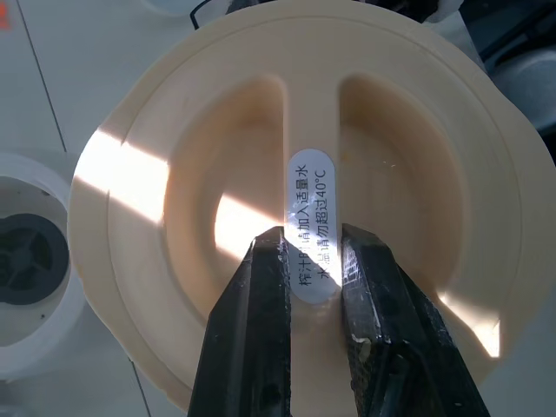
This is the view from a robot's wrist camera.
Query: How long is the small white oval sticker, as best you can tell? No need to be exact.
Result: 42 millimetres
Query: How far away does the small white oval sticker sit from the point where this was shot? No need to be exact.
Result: 90 millimetres
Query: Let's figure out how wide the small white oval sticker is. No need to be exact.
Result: 13 millimetres
